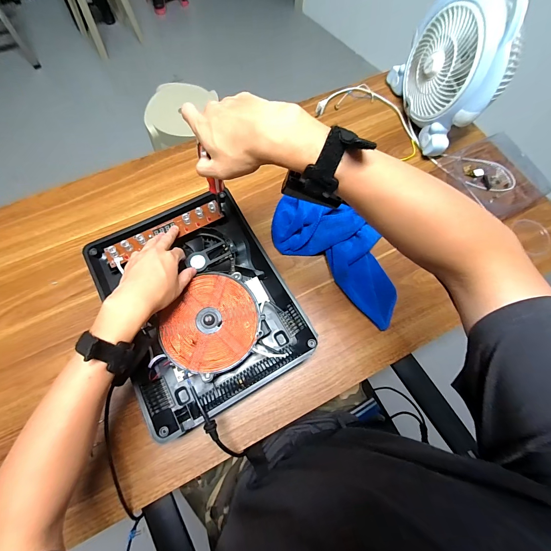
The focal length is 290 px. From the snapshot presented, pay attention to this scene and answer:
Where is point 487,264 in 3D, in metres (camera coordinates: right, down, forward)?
(0.192, -0.010, 0.271)

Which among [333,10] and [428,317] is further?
[333,10]

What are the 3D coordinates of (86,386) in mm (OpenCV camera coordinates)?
(-201, 118, 304)

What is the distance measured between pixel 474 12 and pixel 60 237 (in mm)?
854

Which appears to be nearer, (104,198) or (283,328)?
(283,328)

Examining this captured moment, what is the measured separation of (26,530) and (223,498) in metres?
0.366

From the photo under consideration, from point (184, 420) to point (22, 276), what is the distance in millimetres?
401

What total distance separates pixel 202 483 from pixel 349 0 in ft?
8.223

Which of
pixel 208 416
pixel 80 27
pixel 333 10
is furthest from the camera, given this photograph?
pixel 333 10

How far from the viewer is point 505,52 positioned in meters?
0.498

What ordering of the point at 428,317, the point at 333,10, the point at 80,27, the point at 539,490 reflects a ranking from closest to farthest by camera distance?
the point at 539,490 → the point at 428,317 → the point at 80,27 → the point at 333,10

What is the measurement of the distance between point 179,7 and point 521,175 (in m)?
2.541

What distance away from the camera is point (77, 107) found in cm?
166.5

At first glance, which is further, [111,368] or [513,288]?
[111,368]

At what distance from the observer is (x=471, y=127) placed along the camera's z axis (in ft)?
2.270

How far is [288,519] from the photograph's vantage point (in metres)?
0.305

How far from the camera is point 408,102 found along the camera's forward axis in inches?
26.36

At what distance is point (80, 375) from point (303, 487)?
288 mm

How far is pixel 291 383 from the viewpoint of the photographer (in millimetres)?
484

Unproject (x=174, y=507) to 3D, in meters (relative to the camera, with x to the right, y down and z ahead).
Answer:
(-0.174, 0.395, 0.494)

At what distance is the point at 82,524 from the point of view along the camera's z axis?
404mm

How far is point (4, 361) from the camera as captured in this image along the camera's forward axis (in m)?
0.467

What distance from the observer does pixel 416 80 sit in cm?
64.3
